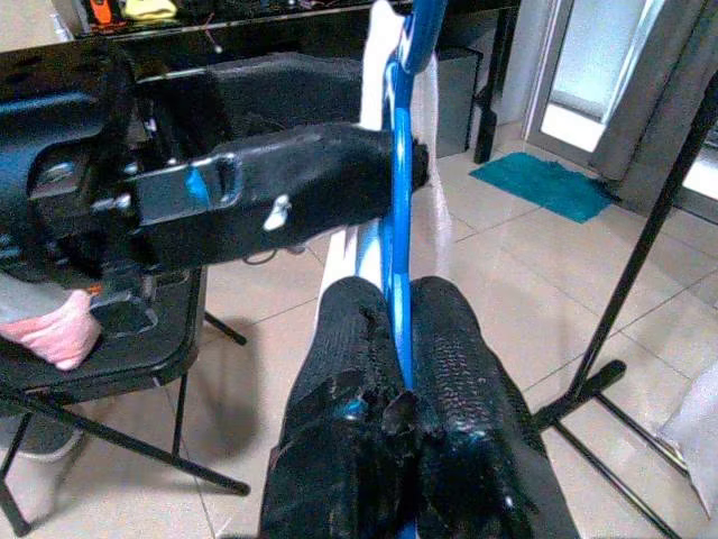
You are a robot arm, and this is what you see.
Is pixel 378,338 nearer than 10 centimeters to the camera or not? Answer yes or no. yes
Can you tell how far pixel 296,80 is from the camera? 13.8 centimeters
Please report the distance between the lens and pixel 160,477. 93.7 centimeters
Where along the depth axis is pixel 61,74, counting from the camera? 10.5 centimeters
